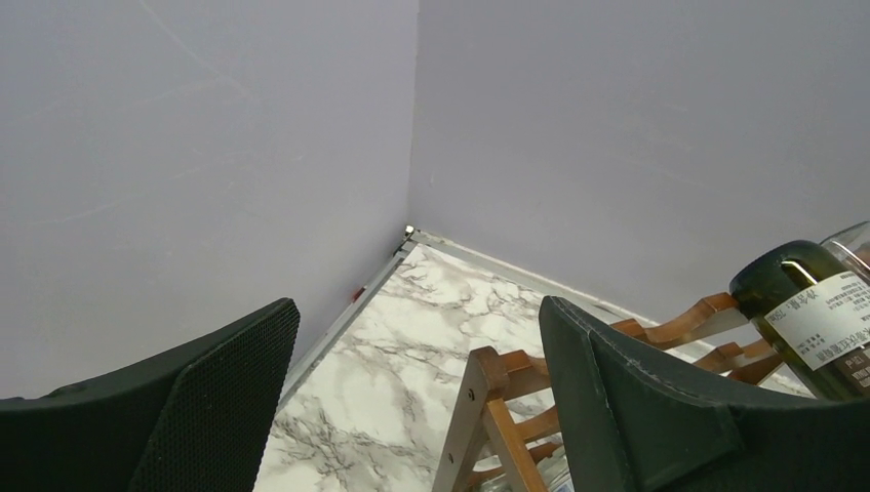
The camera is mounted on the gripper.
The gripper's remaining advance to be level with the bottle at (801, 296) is 3.6 inches.
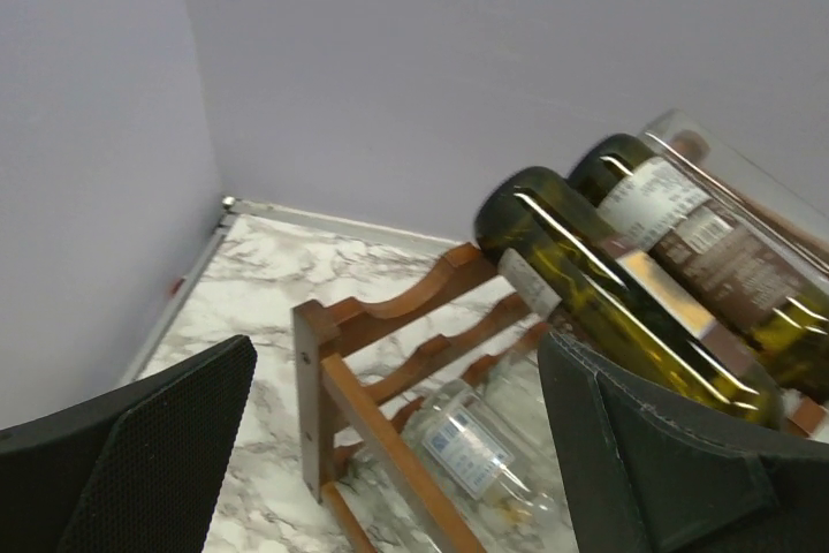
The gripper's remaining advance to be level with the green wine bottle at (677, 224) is 6.3 inches.
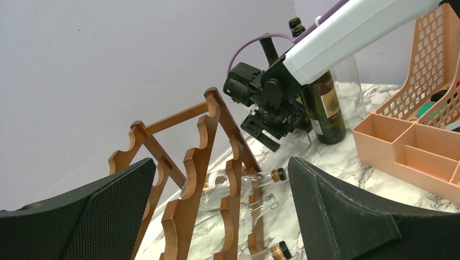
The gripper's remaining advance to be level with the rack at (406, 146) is 6.4 inches.
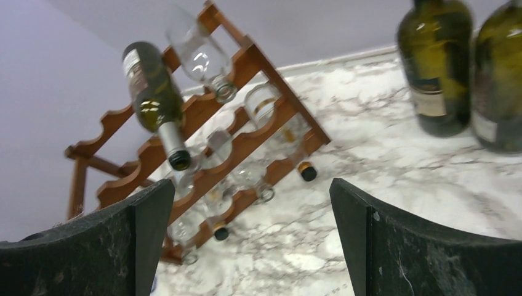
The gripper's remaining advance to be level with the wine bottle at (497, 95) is 5.5 inches.
